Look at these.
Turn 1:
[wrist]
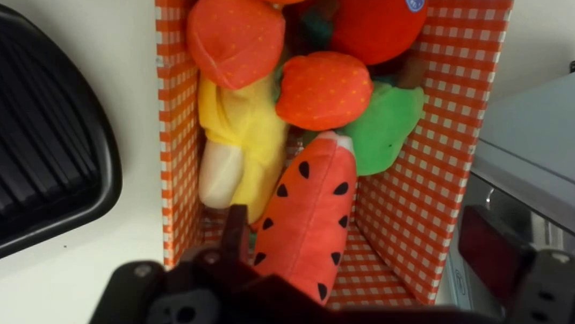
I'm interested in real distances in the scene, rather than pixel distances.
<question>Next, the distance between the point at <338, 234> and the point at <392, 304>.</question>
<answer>8.0 centimeters</answer>
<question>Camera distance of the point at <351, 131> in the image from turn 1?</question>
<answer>24.4 centimeters</answer>
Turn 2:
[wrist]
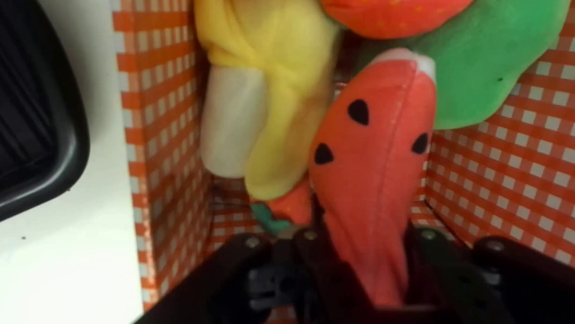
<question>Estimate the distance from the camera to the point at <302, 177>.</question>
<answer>16.2 centimeters</answer>
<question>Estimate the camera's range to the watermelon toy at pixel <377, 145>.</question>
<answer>13.3 centimeters</answer>
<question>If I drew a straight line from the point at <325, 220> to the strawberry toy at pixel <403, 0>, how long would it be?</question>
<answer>7.7 centimeters</answer>
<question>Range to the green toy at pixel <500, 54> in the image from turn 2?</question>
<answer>15.0 centimeters</answer>
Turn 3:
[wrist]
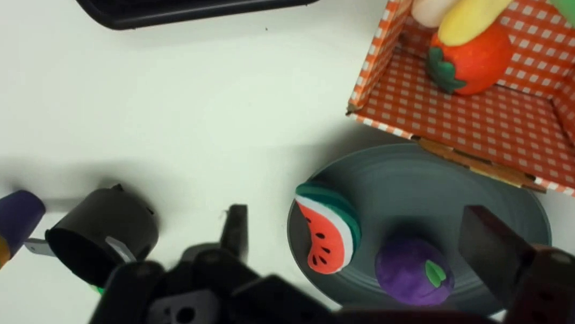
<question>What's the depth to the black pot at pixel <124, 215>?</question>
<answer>47.5 centimeters</answer>
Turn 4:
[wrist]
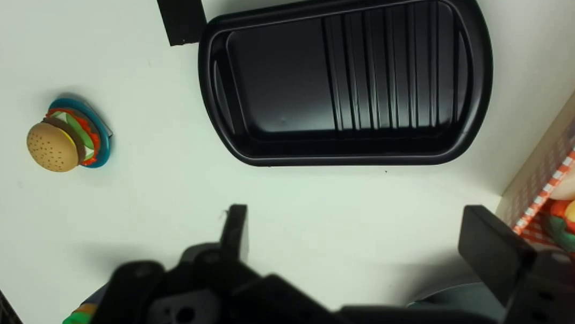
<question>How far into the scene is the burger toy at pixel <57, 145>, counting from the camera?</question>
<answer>46.8 centimeters</answer>
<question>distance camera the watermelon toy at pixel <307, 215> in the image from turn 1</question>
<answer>23.0 centimeters</answer>
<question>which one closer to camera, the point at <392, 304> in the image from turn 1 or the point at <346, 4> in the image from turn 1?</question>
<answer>the point at <346, 4> in the image from turn 1</answer>
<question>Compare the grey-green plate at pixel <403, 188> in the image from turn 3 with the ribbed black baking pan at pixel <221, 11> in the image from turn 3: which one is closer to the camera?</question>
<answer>the ribbed black baking pan</answer>
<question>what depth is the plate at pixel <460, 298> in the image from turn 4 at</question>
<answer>43.7 centimeters</answer>
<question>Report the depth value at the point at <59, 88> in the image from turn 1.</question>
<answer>24.7 centimeters</answer>
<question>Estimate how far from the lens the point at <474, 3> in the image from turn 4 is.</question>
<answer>29.1 centimeters</answer>
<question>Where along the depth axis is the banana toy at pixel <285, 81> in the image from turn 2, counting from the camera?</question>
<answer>14.6 centimeters</answer>
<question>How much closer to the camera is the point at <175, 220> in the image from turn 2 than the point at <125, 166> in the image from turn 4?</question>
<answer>37.4 centimeters</answer>
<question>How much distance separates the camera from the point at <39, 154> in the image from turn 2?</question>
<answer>20.3 centimeters</answer>
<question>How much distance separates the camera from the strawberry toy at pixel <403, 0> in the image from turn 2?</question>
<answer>12.4 centimeters</answer>
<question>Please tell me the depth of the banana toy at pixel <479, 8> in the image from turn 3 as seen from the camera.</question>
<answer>24.1 centimeters</answer>
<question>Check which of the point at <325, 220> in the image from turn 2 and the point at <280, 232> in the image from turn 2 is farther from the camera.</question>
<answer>the point at <280, 232> in the image from turn 2</answer>
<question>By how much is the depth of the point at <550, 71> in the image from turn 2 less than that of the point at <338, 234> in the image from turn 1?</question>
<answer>6.8 centimeters</answer>
